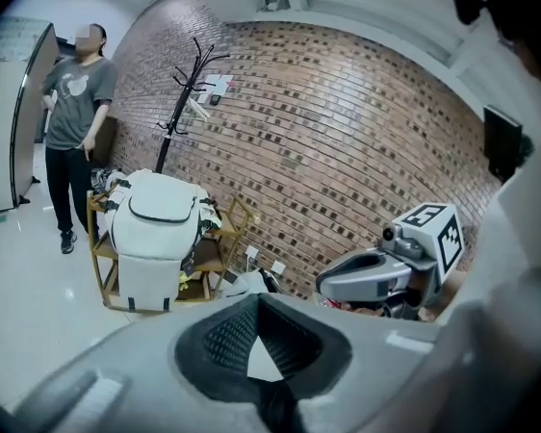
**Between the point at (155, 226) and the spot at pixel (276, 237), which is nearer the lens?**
point at (155, 226)

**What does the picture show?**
A fisheye view of a room with a patterned brick wall, a person standing at the left, a large white backpack on a wooden-framed piece of furniture, and gripper devices in the foreground.

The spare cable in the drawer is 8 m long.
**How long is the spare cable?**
The spare cable is 8 m long.

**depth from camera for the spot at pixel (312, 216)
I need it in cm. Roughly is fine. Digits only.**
97

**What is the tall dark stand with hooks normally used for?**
It is normally used for hanging coats and hats.

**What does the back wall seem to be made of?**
Brick or brick-style tiles.

